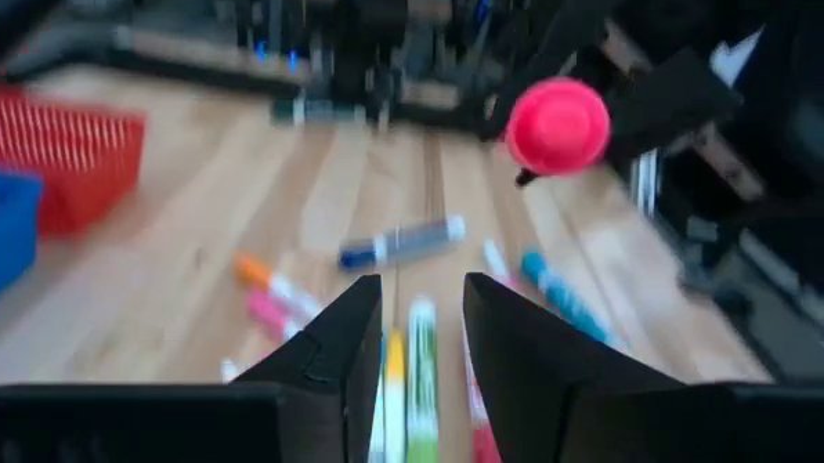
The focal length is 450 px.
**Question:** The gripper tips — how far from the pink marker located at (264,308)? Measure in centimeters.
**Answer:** Close to 20.0 centimeters.

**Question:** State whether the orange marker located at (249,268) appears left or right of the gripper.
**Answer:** Hmm, left.

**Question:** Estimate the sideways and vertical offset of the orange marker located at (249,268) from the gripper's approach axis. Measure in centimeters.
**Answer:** The gripper should go 10.6 centimeters to the left and 8.4 centimeters down.

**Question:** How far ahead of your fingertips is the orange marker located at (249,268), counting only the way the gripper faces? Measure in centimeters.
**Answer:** 18.4 centimeters along the approach axis.

